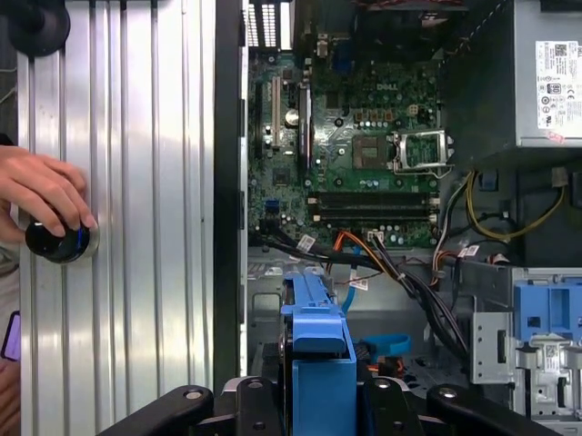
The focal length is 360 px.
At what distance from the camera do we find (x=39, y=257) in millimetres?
456

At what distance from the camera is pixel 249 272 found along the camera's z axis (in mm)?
307

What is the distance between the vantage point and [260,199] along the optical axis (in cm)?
44.3

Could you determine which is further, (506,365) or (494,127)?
(494,127)

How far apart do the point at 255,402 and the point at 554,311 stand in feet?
0.996

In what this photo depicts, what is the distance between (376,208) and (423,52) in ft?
0.589

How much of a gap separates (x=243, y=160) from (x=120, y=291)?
0.912 ft

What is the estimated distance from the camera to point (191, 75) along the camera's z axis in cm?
46.7

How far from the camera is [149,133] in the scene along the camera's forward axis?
46.4 centimetres

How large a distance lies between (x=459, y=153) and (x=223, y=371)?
0.340m

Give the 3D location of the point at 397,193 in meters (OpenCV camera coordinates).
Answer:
(0.134, -0.036, 0.444)

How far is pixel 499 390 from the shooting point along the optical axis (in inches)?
12.44

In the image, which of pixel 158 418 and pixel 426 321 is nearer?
pixel 158 418

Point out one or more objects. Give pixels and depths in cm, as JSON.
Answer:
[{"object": "small black-and-blue knob", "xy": [59, 240], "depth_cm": 40.6}]

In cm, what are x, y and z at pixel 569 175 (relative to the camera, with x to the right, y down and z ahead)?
(28.2, -4.7, 35.8)

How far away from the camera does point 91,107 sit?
46.4 centimetres

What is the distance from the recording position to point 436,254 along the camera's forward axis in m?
0.434

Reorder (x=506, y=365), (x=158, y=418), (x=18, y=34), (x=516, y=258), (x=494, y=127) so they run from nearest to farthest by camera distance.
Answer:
(x=158, y=418)
(x=506, y=365)
(x=494, y=127)
(x=516, y=258)
(x=18, y=34)
